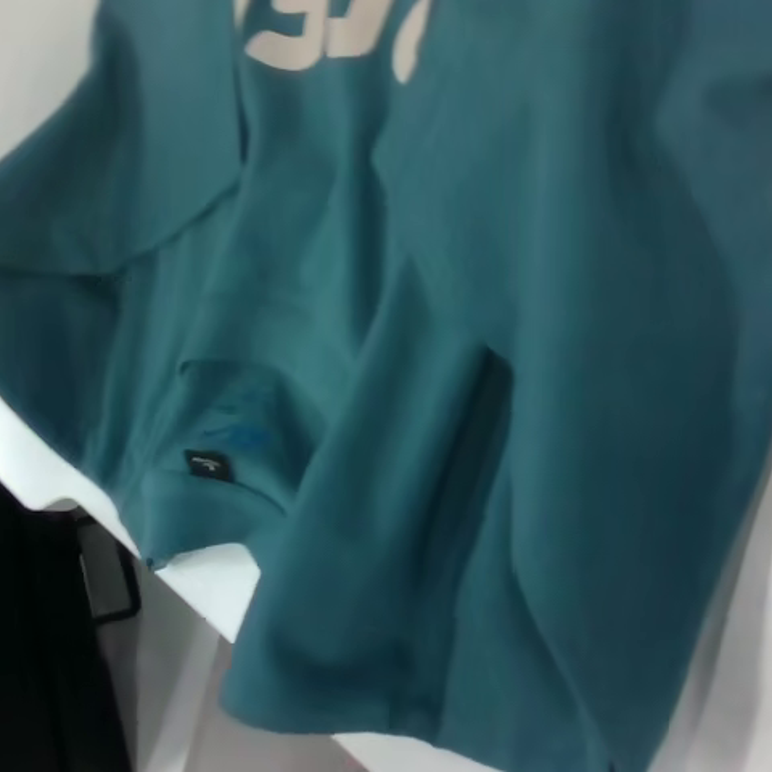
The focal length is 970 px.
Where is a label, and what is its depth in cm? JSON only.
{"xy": [208, 464], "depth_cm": 35.3}
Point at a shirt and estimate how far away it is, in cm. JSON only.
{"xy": [566, 402], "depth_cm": 21.6}
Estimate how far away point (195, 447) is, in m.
0.359
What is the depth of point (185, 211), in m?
0.420
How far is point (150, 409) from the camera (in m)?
0.437
